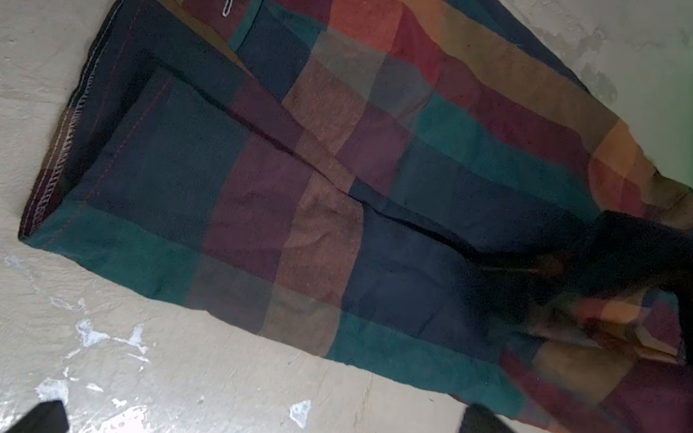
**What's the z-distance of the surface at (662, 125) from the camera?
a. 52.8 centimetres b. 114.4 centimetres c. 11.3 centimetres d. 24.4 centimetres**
a.

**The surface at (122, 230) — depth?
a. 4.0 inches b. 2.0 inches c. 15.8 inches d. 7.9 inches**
d.

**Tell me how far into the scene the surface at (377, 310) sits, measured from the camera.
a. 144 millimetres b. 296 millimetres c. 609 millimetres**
b.

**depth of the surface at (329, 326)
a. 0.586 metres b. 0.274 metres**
b.

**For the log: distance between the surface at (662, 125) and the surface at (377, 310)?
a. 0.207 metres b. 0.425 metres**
b.

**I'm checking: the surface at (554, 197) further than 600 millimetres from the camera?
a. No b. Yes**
a.

